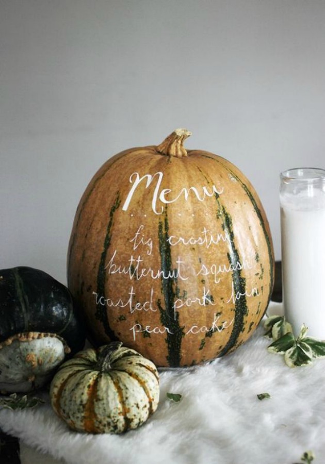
Estimate how far from the lens the point at <164, 368> is. No need to be exact. Answer: It's about 107cm away.
Camera-to-large orange pumpkin seen at <171, 253> range? No need to be exact. Answer: I'd say 101cm.
If I drew a straight line from the large orange pumpkin seen at <171, 253> to the pumpkin stem seen at <174, 144>, how long would it be? No need to be exact. Answer: It's about 14cm.
What's the camera's distance to the pumpkin stem seen at <174, 144>? No need to be exact. Answer: It's roughly 106cm from the lens.
Give the depth of the variegated green leaf seen at <282, 344> relative to the camera. No need to be exact. Answer: 110cm or so.
